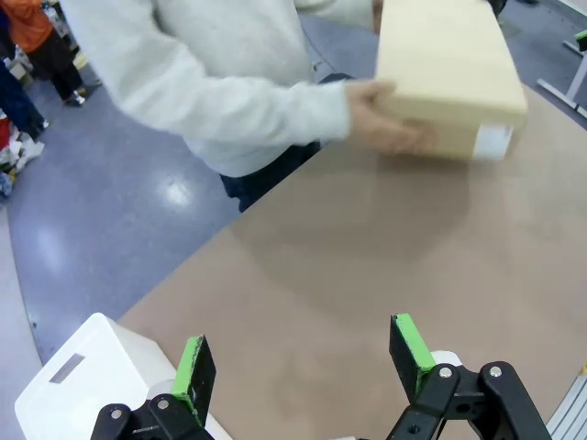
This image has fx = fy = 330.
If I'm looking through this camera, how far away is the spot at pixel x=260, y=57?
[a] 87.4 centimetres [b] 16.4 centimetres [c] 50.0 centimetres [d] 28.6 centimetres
c

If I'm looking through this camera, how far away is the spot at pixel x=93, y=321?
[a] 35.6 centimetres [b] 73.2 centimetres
a

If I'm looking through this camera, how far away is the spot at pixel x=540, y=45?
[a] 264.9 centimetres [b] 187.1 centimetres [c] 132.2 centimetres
b

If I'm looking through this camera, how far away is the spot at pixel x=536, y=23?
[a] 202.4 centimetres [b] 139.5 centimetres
a

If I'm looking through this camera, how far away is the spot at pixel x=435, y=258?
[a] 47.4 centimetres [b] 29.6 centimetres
a

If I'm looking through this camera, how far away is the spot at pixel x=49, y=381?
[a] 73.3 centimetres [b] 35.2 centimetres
b

